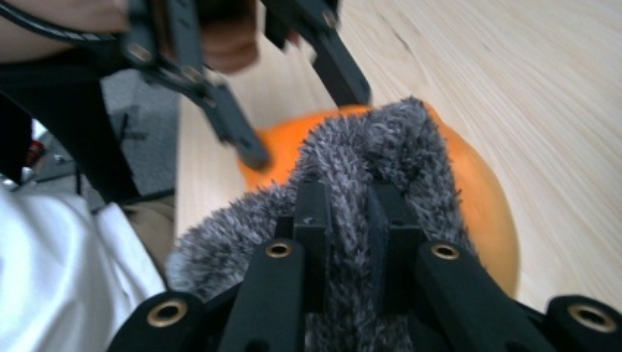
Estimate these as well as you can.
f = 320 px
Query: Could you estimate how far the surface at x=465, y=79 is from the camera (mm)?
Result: About 324 millimeters
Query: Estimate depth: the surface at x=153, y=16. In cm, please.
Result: About 14.1 centimeters
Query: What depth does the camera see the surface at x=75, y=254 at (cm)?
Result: About 27.4 centimeters
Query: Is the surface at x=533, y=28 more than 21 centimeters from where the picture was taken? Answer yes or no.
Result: Yes
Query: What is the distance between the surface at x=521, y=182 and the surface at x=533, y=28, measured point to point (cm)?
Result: About 23.6 centimeters
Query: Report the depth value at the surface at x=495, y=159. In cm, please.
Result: About 26.2 centimeters
